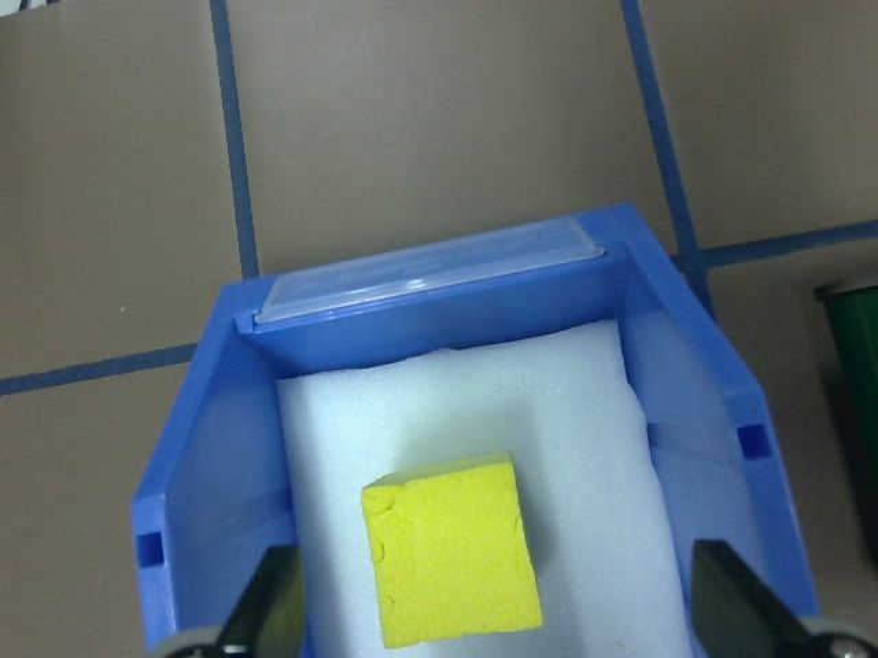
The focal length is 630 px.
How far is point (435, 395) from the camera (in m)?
0.307
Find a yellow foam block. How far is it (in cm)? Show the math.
Location: (450, 553)
Endpoints: (374, 564), (525, 540)
Size in the image = √((525 - 374)² + (564 - 540)²) = 153 px
Real size ≈ 5.8 cm
Distance = focal length · real size / size in the image = 630 · 5.8 / 153 = 23.9 cm
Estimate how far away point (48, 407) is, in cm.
35.9
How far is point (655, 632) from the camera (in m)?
0.282
